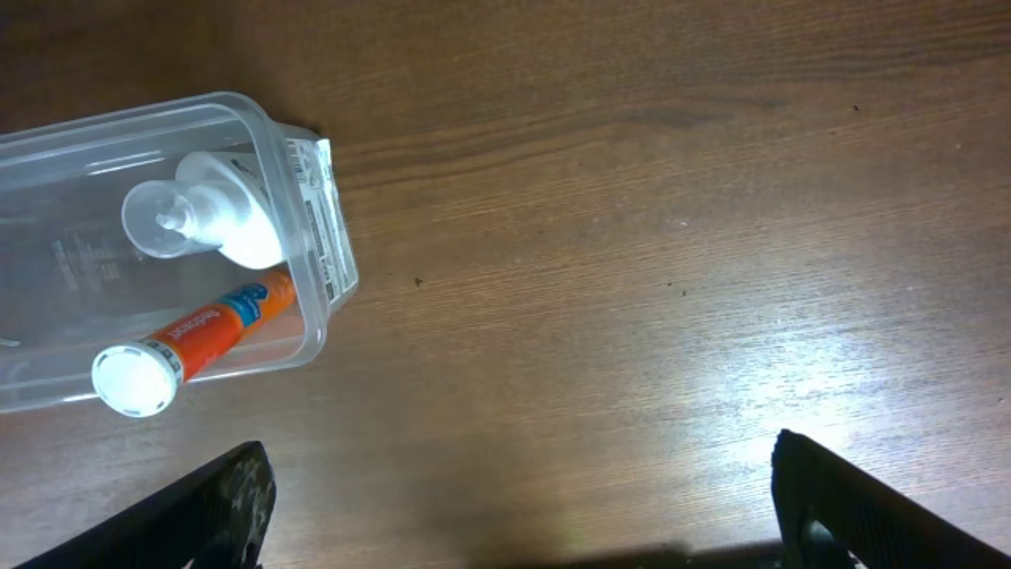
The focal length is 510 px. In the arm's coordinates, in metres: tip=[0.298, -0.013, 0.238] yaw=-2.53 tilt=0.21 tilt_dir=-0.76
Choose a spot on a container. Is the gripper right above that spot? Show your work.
Container: pixel (89, 293)
Going straight down, the gripper lands at: (519, 252)
Offset right in the image: about -0.305 m
Offset up in the image: about -0.031 m
Image right, in the arm's axes = (cos(yaw), sin(yaw)) = (cos(-2.53), sin(-2.53)) = (-0.819, -0.574)
Image up, in the arm's axes = (-sin(yaw), cos(yaw)) = (0.574, -0.819)
Move = offset right * image right + offset up * image up = -0.305 * (-0.819, -0.574) + (-0.031) * (0.574, -0.819) = (0.232, 0.200) m
Target = tip + move = (0.298, -0.013) + (0.232, 0.200) = (0.530, 0.187) m
Length of the move = sqrt(0.232^2 + 0.200^2) = 0.306 m
Lined up (within 0.02 m)? 0.306 >= 0.02, so no
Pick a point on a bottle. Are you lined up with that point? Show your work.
Bottle: pixel (198, 212)
Going straight down, the gripper lands at: (519, 252)
Offset right in the image: about -0.132 m
Offset up in the image: about 0.036 m
Image right, in the arm's axes = (cos(yaw), sin(yaw)) = (cos(-2.53), sin(-2.53)) = (-0.819, -0.574)
Image up, in the arm's axes = (-sin(yaw), cos(yaw)) = (0.574, -0.819)
Move = offset right * image right + offset up * image up = -0.132 * (-0.819, -0.574) + 0.036 * (0.574, -0.819) = (0.129, 0.046) m
Target = tip + move = (0.298, -0.013) + (0.129, 0.046) = (0.427, 0.033) m
Length of the move = sqrt(0.129^2 + 0.046^2) = 0.137 m
Lined up (within 0.02 m)? 0.137 >= 0.02, so no
